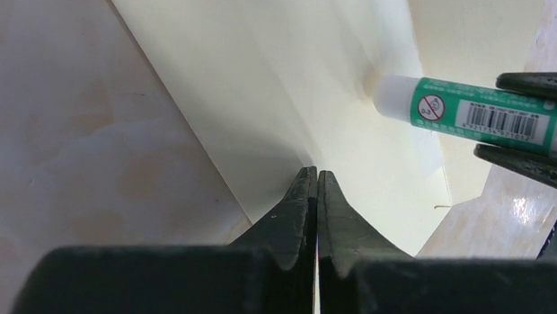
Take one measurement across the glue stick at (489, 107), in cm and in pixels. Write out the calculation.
Physical span ≈ 1.8 cm
Endpoints: (483, 141), (493, 89)
Apparent span = sqrt((493 - 483)^2 + (141 - 89)^2) = 53 px
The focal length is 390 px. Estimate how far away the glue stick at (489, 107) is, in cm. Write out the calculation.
Distance = focal length * physical span / apparent span = 390 * 1.8 / 53 = 13.2 cm
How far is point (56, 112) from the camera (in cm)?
9.5
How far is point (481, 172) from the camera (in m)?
0.25
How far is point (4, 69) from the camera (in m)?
0.09
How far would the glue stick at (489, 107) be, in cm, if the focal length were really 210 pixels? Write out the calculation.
Distance = focal length * physical span / apparent span = 210 * 1.8 / 53 = 7.1 cm
